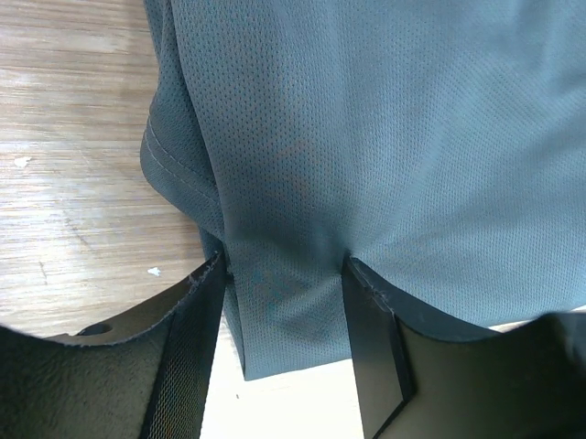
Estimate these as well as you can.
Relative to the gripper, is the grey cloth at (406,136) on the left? No.
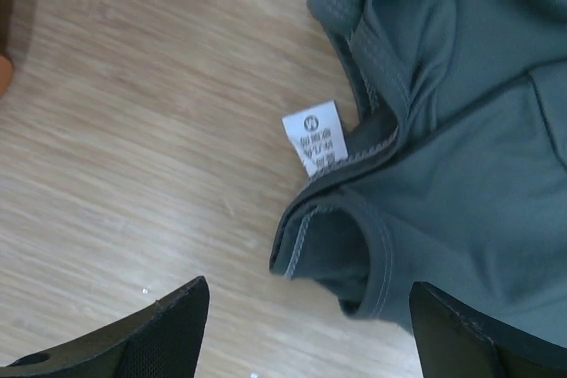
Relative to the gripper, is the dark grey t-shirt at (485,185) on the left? No.
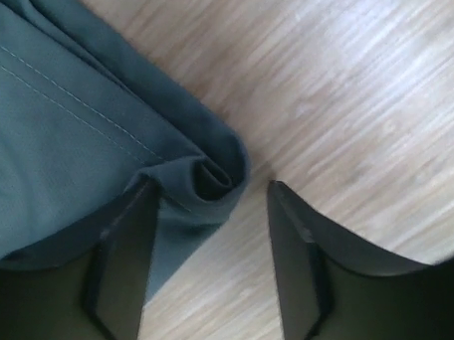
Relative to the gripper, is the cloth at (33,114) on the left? Yes.
